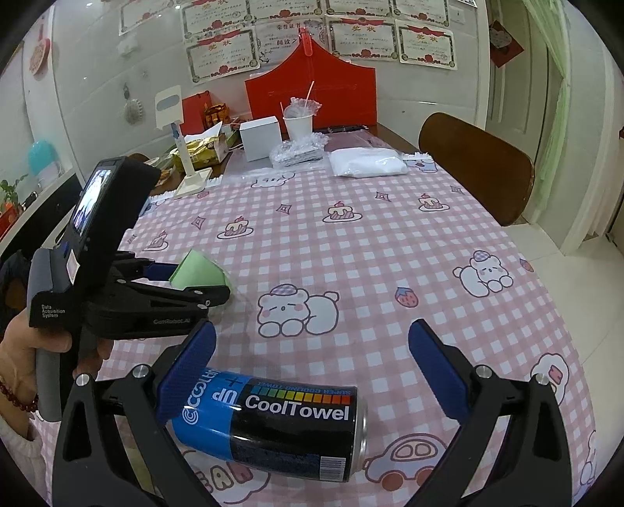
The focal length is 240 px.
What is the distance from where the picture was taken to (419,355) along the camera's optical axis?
0.320ft

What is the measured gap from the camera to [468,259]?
0.800 ft

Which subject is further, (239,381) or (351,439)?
(239,381)

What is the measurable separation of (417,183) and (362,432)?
39.3 cm

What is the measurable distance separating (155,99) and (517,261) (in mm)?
688

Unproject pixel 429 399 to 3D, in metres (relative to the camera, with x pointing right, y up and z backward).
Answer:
(0.093, -0.115, -0.148)

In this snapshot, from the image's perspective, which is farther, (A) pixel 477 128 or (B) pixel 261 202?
(A) pixel 477 128

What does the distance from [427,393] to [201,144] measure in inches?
26.31

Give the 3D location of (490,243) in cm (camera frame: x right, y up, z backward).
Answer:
(24.1, 1.3, -25.8)

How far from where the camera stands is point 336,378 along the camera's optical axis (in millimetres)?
175

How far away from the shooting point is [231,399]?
11.2 centimetres

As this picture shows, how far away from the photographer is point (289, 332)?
212 mm

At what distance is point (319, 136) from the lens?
1.539 feet

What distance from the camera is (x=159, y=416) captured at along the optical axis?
54mm

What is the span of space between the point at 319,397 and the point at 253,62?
3.258ft

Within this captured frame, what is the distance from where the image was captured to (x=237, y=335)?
8.36 inches

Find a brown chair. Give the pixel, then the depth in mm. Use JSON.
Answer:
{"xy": [476, 168], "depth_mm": 455}

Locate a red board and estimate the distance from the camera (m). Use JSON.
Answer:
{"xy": [344, 87], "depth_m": 0.610}

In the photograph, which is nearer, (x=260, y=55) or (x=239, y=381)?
(x=239, y=381)
